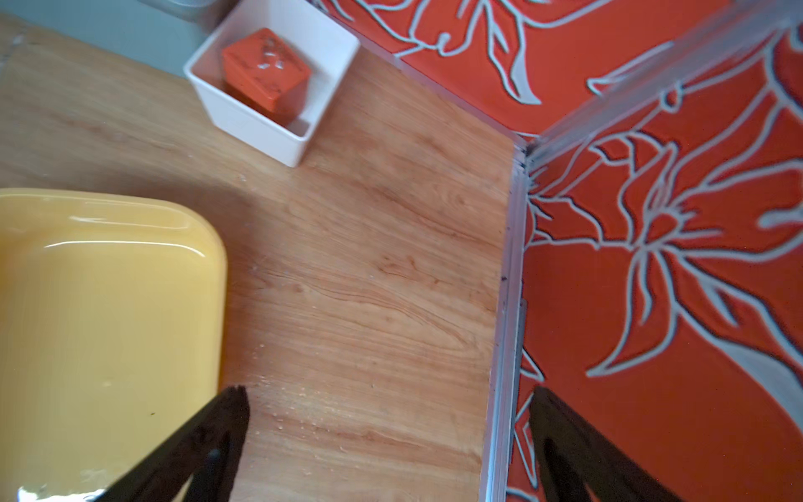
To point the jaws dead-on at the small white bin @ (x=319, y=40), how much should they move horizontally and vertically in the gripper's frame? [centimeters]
It's 8.8 centimeters left and 14.0 centimeters up in the gripper's frame.
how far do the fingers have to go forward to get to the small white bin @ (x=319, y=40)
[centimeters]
Around 32.2 centimeters forward.
